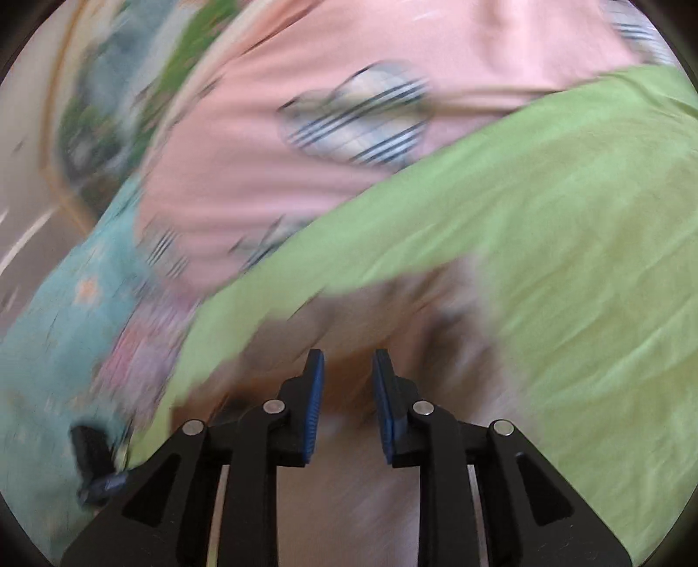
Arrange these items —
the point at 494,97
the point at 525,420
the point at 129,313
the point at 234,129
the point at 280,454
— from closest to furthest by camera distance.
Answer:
the point at 280,454, the point at 525,420, the point at 494,97, the point at 234,129, the point at 129,313

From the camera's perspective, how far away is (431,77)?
268 millimetres

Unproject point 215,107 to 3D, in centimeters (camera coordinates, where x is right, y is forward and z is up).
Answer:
(-22.7, 34.8, 31.0)

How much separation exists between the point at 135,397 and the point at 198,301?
35.1cm

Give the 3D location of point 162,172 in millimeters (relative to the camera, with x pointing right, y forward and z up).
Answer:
(-411, 454, 253)

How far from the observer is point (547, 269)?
0.562ft

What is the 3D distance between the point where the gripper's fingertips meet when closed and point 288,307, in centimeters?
28.7

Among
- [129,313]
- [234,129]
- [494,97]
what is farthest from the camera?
[129,313]

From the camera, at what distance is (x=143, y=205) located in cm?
54.9

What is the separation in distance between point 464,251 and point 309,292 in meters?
0.23

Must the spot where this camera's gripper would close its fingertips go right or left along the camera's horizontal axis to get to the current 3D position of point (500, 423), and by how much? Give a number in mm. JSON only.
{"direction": "right", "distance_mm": 47}

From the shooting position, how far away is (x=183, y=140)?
39.6cm

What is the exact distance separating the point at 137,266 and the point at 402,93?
0.84 meters

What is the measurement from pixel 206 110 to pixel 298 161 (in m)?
0.21

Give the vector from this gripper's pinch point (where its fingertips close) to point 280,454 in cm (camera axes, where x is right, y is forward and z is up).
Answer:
(-2.0, -6.5, -1.2)

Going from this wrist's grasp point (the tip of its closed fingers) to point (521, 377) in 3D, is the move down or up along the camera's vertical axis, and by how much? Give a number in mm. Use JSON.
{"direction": "down", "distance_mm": 25}

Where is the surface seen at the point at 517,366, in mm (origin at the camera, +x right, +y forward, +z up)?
(118, 152, -55)

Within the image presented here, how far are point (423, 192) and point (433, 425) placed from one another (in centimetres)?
32.1

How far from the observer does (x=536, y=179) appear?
0.22 metres

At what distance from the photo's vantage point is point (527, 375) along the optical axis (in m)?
0.14

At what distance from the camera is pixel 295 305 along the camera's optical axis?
0.39 metres

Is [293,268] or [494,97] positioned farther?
[293,268]

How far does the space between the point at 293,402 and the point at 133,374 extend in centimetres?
73.1

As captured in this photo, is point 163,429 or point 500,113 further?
point 163,429

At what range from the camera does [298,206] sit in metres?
0.45

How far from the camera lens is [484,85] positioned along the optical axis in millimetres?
251

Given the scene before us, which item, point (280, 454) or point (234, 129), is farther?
point (234, 129)
